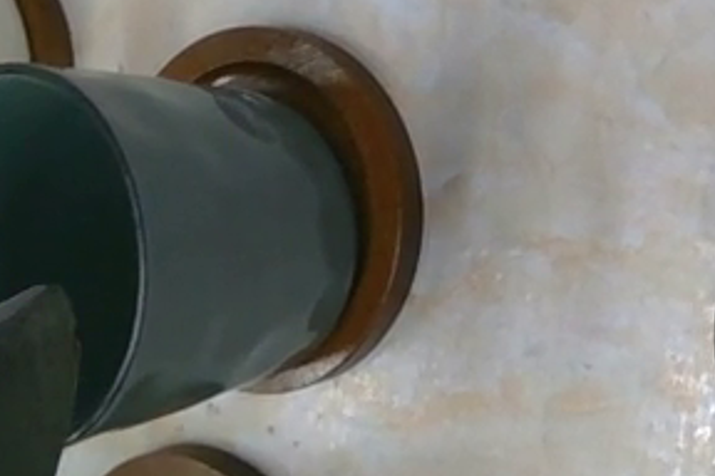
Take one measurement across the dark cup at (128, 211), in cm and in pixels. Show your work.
Actual span ≈ 8.1 cm
Edge pixels: (101, 430), (145, 78)
Span in the image = √((145 - 101)² + (430 - 78)²) = 355 px
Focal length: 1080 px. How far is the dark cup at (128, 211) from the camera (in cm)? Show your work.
Depth = focal length · actual span / span in the image = 1080 · 8.1 / 355 = 24.6 cm
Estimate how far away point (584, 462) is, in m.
0.279
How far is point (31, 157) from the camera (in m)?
0.283
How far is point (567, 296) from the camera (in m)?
0.281
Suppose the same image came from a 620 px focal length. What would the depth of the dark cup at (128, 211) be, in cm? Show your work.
Depth = focal length · actual span / span in the image = 620 · 8.1 / 355 = 14.1 cm
